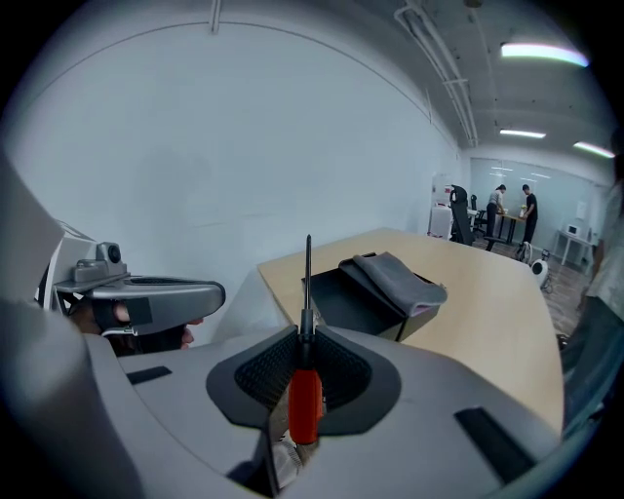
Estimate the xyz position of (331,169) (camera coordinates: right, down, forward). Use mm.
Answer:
(110, -457, 771)

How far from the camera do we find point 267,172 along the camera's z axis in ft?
2.006

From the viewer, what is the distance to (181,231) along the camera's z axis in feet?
1.606

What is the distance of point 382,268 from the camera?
350mm

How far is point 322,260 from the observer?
2.117ft

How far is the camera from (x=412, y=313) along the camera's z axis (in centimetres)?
20.9

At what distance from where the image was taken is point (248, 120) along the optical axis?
1.631ft

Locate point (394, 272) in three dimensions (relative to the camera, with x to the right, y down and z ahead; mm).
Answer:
(201, 56, 332)

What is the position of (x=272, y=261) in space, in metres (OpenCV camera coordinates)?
(-0.196, 0.060, 0.705)

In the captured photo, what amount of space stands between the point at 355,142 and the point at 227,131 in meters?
0.738

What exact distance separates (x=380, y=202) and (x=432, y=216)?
1.200m

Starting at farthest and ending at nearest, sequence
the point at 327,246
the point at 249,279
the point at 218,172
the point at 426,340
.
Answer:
1. the point at 327,246
2. the point at 249,279
3. the point at 218,172
4. the point at 426,340

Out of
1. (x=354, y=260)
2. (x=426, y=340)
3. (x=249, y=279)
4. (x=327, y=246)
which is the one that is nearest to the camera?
(x=426, y=340)

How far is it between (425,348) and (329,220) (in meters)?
0.740

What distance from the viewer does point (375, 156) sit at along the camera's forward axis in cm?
91.6

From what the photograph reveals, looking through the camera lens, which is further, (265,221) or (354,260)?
(265,221)

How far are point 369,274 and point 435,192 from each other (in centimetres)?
203.7

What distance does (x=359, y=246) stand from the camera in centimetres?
77.0

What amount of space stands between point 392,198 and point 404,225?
1.172 feet

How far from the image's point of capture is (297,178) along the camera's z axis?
69.2cm

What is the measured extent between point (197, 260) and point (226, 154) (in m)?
0.473

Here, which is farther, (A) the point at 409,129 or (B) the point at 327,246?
(A) the point at 409,129

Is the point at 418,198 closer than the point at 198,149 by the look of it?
No
